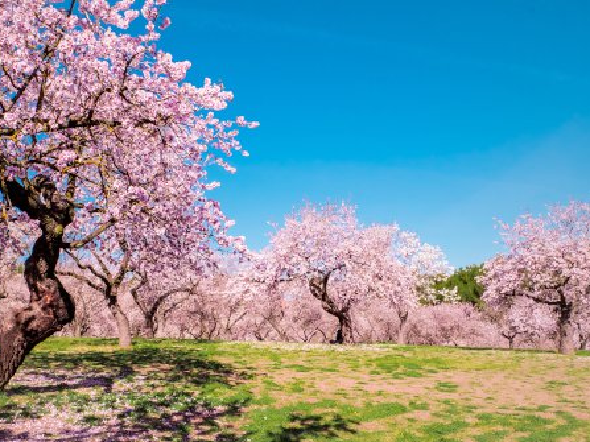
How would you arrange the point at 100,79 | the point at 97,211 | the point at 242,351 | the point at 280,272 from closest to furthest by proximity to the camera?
the point at 100,79 → the point at 97,211 → the point at 242,351 → the point at 280,272

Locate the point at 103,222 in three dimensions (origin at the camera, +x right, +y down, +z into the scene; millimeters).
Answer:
(-6075, 42, 15123)

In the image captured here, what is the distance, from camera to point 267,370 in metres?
23.5

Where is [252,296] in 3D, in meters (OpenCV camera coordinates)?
(-3.72, 6.53, 42.49)

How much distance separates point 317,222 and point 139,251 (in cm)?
2827

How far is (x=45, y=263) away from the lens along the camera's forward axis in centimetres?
1468

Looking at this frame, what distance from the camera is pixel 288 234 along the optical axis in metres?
43.2

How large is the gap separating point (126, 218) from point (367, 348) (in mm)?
25858

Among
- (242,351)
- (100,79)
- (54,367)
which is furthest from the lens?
(242,351)

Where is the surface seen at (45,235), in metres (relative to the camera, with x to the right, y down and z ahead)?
(-7.54, 0.44, 14.26)

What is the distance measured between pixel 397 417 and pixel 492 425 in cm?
270

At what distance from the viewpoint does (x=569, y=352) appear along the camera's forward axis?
37.6 metres

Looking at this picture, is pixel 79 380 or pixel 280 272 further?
pixel 280 272

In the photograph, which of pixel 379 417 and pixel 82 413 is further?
pixel 379 417

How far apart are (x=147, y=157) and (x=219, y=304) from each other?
5636cm

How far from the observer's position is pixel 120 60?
41.0 feet

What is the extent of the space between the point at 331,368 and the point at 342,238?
19.5 meters

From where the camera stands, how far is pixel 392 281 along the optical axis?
141 feet

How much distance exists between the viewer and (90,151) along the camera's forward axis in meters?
14.3

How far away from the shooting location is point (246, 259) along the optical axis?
53.3ft

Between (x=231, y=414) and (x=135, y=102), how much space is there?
9.69 m

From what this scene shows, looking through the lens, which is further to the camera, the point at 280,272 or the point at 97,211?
the point at 280,272

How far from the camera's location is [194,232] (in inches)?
625
